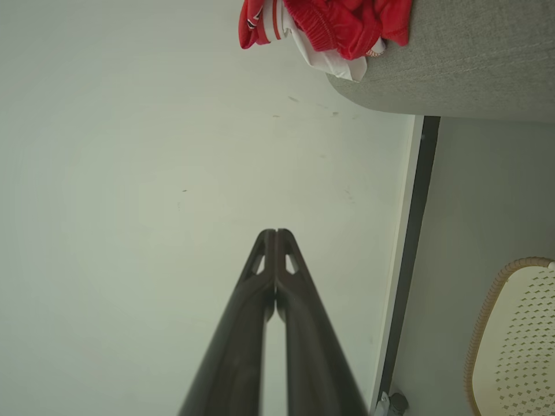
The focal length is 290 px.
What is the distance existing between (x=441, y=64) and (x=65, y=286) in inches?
33.83

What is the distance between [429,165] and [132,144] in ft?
2.15

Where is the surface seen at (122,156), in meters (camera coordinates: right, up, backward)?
(-0.320, 0.106, -0.601)

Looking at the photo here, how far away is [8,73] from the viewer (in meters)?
0.52

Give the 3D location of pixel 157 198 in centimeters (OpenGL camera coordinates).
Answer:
(-26.6, 2.1, -64.0)

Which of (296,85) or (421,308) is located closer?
(296,85)

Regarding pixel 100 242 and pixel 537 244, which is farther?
pixel 100 242

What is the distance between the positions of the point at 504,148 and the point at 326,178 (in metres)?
0.34

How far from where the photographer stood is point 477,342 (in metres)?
0.39

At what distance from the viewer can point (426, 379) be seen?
2.413 ft

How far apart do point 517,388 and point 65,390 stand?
114.0cm

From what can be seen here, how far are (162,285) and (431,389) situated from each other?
0.78 meters

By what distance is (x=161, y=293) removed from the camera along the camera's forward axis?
732 mm

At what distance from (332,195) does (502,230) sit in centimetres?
34.2

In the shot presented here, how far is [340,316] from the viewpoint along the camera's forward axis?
805mm

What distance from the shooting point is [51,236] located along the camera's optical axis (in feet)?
2.10

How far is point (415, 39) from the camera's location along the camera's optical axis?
225 millimetres

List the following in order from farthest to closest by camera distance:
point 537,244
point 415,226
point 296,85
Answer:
1. point 415,226
2. point 296,85
3. point 537,244

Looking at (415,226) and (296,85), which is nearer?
(296,85)

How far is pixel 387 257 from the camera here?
74.5 centimetres

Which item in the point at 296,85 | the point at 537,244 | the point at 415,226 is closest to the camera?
the point at 537,244

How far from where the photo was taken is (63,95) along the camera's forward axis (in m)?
0.55

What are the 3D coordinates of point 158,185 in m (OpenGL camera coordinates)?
(-0.260, 0.048, -0.631)
